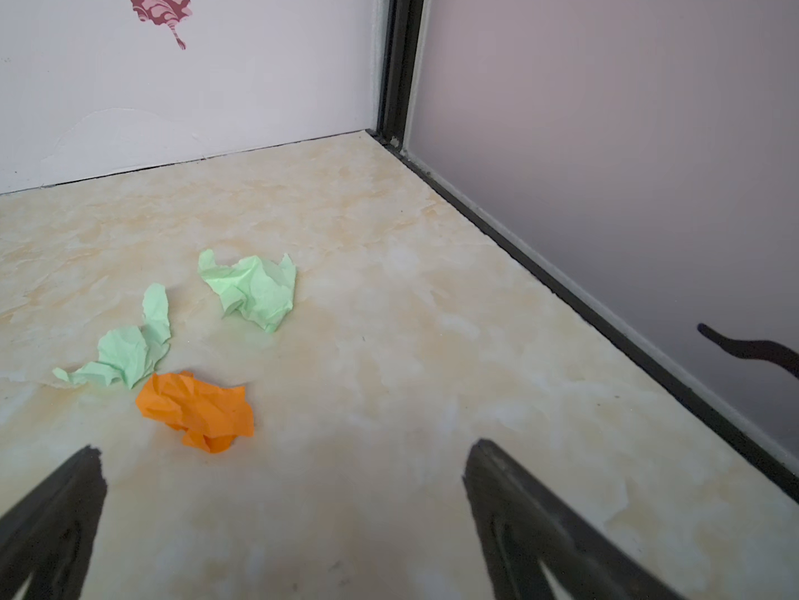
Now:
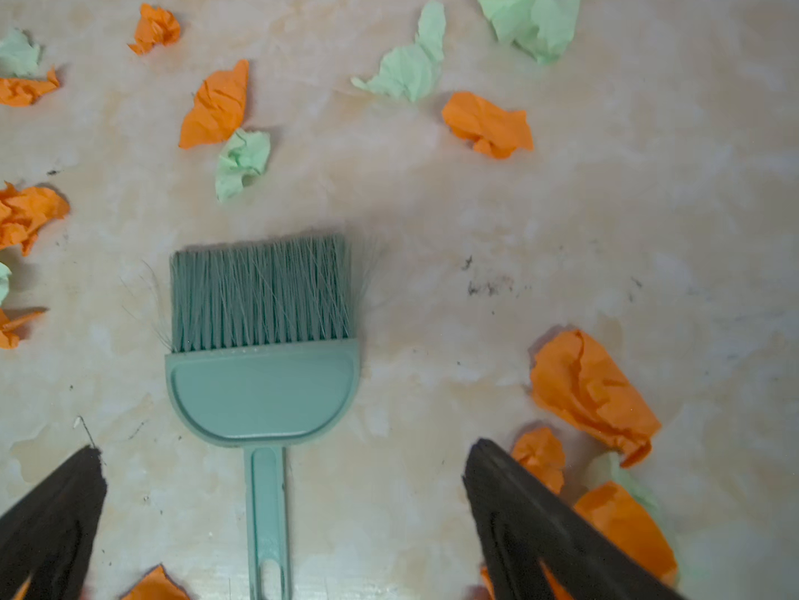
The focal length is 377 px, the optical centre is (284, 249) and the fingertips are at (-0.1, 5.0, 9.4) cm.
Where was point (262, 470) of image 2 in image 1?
out of view
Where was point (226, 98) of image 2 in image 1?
out of view
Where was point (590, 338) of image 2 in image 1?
out of view
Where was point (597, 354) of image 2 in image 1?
out of view
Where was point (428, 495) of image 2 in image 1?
out of view
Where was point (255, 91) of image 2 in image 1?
out of view
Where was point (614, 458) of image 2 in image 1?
out of view
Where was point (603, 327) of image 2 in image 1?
out of view
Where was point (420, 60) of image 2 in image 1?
[134, 341]
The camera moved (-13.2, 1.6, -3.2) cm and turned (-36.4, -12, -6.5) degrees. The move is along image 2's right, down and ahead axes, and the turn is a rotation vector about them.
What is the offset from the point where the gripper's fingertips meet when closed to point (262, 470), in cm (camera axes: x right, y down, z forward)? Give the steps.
In image 1: out of view, so can't triangulate
Depth by eye ~ 21.8 cm
Right of the camera ~ -1.2 cm
Down from the camera ~ 12.0 cm
From the fingertips = (right, down, depth) - fingertips = (-1.2, 12.0, 21.8) - (-0.1, 5.0, 9.4) = (-1.1, 7.0, 12.4) cm
Between the fingers? no
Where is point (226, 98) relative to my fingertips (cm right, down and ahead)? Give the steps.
In image 1: out of view, so can't triangulate
Depth by eye ~ 27.3 cm
Right of the camera ~ -4.1 cm
Down from the camera ~ -10.2 cm
From the fingertips = (right, down, depth) - fingertips = (-4.1, -10.2, 27.3) - (-0.1, 5.0, 9.4) = (-4.0, -15.2, 17.9) cm
Between the fingers? no
